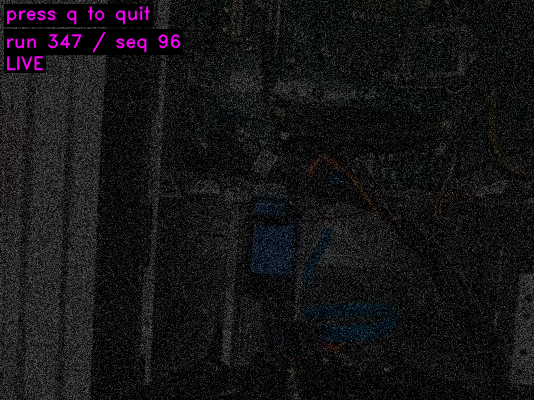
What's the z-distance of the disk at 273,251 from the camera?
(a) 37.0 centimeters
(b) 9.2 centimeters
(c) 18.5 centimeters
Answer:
(c) 18.5 centimeters
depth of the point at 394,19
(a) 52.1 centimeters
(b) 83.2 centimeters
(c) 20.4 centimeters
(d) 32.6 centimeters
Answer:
(d) 32.6 centimeters
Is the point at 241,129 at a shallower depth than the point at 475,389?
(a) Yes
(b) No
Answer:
(b) No
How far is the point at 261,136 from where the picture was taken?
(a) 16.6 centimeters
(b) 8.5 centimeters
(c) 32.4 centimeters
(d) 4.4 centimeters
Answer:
(c) 32.4 centimeters
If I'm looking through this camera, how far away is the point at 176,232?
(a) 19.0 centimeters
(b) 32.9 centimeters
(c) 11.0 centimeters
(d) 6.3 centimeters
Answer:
(b) 32.9 centimeters
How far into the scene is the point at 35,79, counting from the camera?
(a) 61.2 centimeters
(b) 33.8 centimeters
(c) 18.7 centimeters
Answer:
(b) 33.8 centimeters
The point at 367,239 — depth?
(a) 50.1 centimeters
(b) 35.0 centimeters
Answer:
(b) 35.0 centimeters
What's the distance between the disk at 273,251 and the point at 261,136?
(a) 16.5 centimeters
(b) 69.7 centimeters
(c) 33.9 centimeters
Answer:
(a) 16.5 centimeters
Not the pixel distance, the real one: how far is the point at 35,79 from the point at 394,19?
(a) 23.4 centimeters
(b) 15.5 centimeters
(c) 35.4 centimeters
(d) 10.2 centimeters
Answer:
(c) 35.4 centimeters
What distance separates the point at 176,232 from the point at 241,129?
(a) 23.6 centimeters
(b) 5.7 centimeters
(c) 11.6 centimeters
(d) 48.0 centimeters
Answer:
(c) 11.6 centimeters
